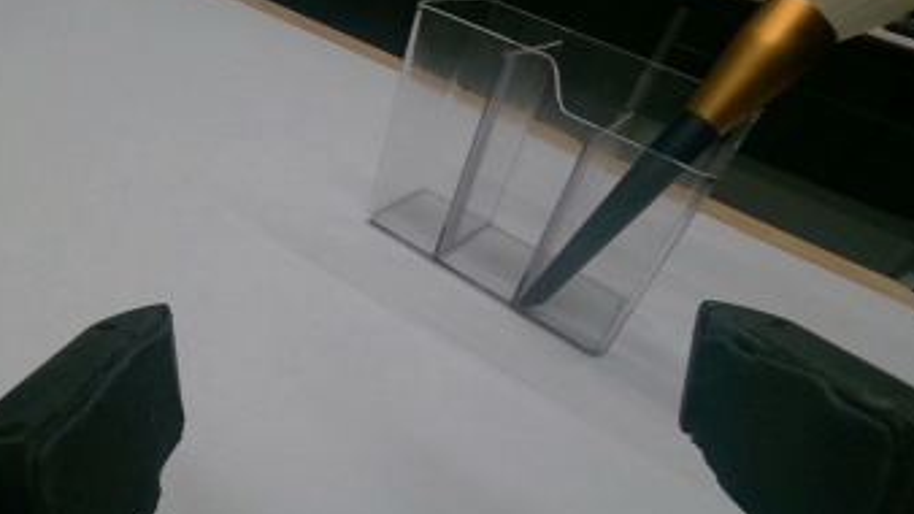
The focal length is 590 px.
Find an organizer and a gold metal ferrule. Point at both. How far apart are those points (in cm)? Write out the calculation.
Organizer: at (534, 109), depth ≈ 21.5 cm
Gold metal ferrule: at (785, 36), depth ≈ 20.1 cm
Difference in the image plane ≈ 8.6 cm
Depth difference = 21.5 − 20.1 = 1.4 cm
Straight-line distance = √(difference in the image plane² + depth difference²) = √(8.6² + 1.4²) = 8.7 cm
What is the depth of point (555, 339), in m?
0.250
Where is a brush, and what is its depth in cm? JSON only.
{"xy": [828, 1], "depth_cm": 19.3}
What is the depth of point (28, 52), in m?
0.349
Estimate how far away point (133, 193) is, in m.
0.261
